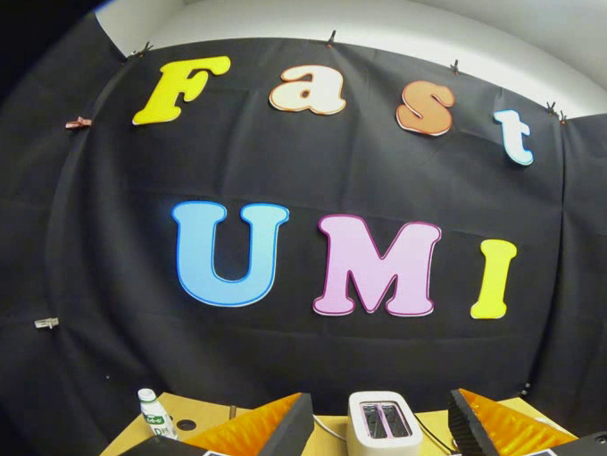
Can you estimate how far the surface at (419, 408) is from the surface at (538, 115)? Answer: Best guess: 145.3 cm.
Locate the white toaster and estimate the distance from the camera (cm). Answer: (384, 434), 37.0 cm
